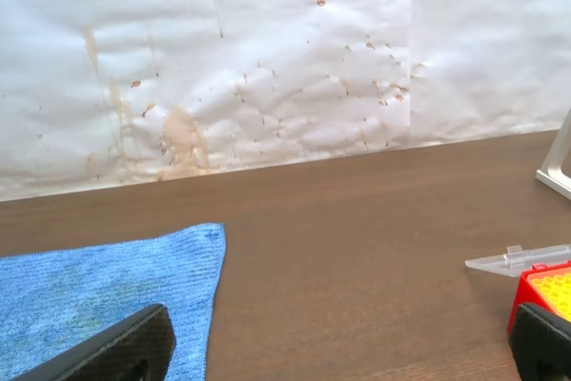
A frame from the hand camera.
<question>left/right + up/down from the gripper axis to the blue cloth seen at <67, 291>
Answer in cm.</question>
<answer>Left: 28.6cm; down: 17.3cm.</answer>
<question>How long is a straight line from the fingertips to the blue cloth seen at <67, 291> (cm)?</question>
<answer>38.3cm.</answer>
